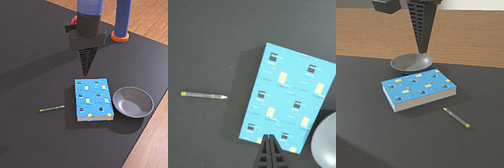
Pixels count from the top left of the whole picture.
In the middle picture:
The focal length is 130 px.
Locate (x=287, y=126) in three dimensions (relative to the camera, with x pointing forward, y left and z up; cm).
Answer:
(25.0, -6.8, -8.1)

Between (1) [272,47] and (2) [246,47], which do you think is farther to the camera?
(2) [246,47]

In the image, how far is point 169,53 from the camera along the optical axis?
0.837 feet

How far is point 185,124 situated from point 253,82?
171 mm

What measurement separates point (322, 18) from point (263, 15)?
101 millimetres

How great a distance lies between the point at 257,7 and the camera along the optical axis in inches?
8.89

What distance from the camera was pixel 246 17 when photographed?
0.758 ft

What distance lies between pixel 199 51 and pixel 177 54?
0.039 m

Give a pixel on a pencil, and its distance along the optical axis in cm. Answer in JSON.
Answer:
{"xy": [203, 95], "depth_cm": 26.4}

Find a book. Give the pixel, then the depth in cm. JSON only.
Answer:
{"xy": [286, 97], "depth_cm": 23.5}

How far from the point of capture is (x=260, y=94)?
23.7 centimetres

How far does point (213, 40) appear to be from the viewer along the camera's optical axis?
0.244m

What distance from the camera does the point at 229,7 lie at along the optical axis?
0.229 metres

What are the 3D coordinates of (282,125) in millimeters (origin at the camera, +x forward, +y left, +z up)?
(250, -58, -78)

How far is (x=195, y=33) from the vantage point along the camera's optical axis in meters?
0.243

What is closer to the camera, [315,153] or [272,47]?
[272,47]

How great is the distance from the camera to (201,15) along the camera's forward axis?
9.24 inches

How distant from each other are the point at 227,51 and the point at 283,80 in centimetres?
11.4
